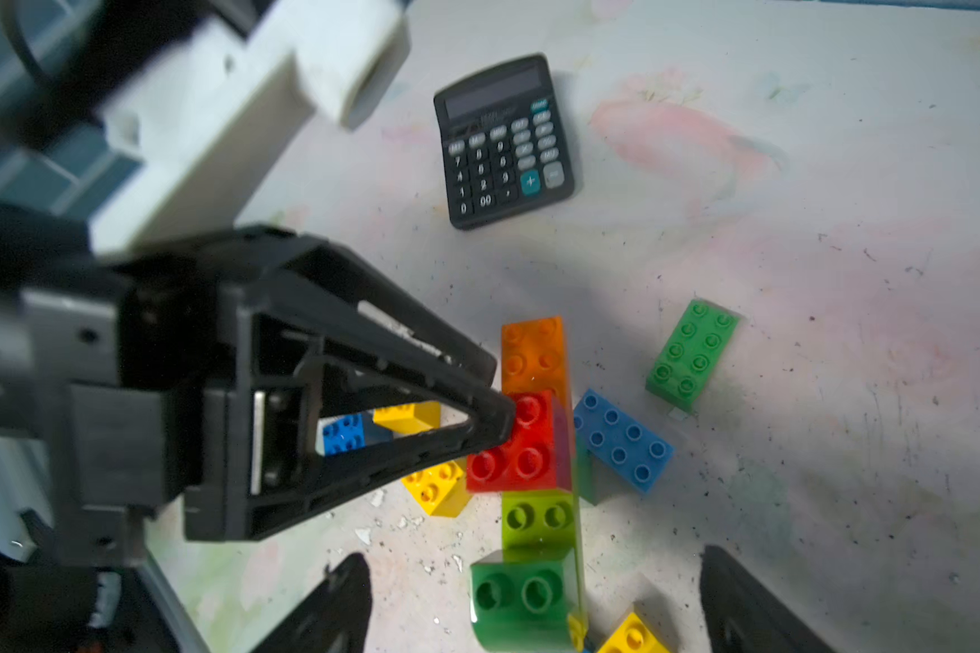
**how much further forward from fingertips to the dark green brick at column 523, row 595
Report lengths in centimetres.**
1.0 centimetres

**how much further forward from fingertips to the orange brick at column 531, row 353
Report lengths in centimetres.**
8.9 centimetres

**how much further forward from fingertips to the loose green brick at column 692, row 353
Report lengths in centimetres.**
15.8 centimetres

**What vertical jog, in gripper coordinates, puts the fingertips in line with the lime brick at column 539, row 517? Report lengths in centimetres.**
Down by 3.8 centimetres

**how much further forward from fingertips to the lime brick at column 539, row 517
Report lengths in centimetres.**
4.7 centimetres

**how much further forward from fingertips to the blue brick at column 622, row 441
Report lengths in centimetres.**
12.6 centimetres

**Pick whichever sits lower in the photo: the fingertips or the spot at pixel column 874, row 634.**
The spot at pixel column 874, row 634

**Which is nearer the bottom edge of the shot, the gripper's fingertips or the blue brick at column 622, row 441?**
The gripper's fingertips

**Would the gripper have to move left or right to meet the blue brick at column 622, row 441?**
Right

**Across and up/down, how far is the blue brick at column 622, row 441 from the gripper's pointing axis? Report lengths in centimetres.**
Right by 5.9 centimetres, then down by 6.6 centimetres

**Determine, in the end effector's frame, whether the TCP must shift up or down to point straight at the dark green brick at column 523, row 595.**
Down

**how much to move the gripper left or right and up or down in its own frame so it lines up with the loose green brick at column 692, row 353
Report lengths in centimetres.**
Right by 10.6 centimetres, then down by 2.5 centimetres

